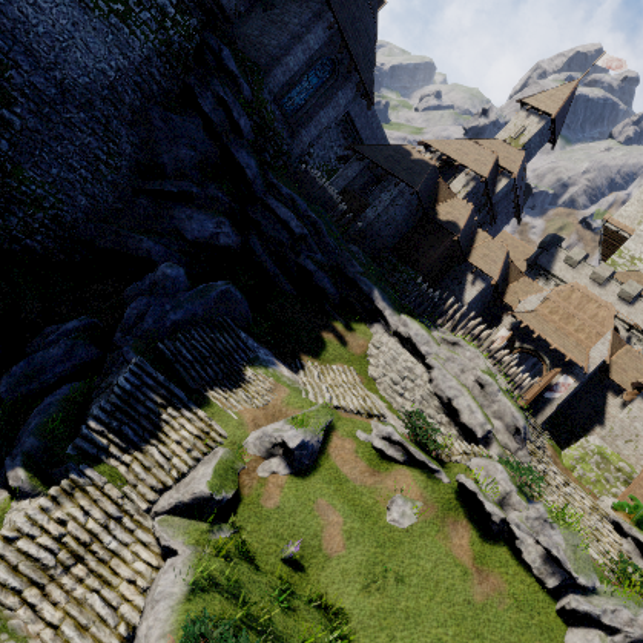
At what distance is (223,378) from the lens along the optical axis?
19.7 meters

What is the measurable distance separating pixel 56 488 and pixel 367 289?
718 inches

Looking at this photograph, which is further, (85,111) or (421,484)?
(85,111)

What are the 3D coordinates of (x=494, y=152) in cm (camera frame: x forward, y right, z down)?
(4090, 1461, -1403)

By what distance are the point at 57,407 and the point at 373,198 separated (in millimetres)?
24933

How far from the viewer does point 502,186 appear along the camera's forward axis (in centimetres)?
4050

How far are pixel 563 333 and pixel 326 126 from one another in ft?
64.9

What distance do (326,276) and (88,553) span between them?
58.9 ft

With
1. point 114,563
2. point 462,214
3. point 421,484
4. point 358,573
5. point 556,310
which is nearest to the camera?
point 114,563

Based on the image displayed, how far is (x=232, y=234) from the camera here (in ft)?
81.2

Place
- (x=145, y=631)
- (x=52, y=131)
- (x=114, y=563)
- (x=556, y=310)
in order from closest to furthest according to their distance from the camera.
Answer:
(x=145, y=631) < (x=114, y=563) < (x=52, y=131) < (x=556, y=310)

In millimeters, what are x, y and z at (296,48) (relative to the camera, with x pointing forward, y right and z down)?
(25314, -1119, -13541)

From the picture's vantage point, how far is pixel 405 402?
25.1 meters

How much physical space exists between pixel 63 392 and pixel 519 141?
4334 cm

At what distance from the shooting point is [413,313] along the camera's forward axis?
2793 cm

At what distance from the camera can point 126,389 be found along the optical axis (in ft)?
51.8

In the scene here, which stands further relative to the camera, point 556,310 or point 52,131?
point 556,310

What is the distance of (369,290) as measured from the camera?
27231mm

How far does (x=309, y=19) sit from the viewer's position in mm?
25023

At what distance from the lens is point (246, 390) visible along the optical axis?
19.4 metres

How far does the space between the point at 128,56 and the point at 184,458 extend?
16773mm

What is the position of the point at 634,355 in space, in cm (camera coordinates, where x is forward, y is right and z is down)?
(3263, 2179, 237)

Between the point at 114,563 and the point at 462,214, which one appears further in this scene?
the point at 462,214
